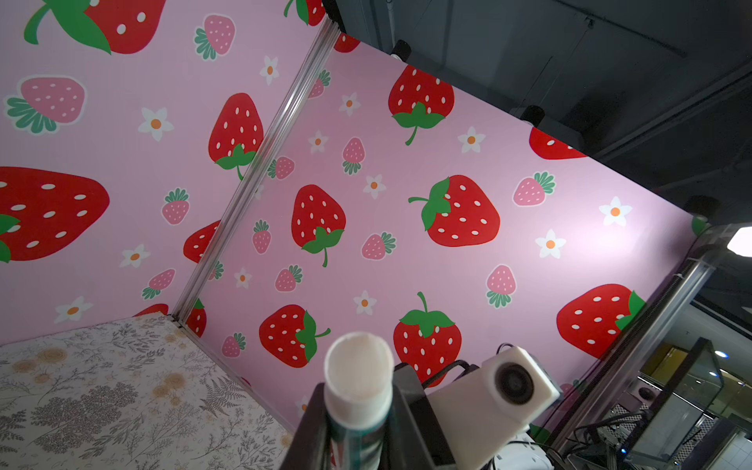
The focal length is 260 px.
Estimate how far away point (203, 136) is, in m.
0.626
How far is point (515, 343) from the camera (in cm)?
62.3
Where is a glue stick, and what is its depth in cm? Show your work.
Position in the image: (358, 363)
Edge pixels: (324, 400), (391, 400)
Apparent size = 391 - 324 = 67 px
Physical size ~ 1.7 cm
Distance from the camera = focal length * physical size / apparent size = 260 * 1.7 / 67 = 6.6 cm
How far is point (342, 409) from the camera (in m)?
0.062
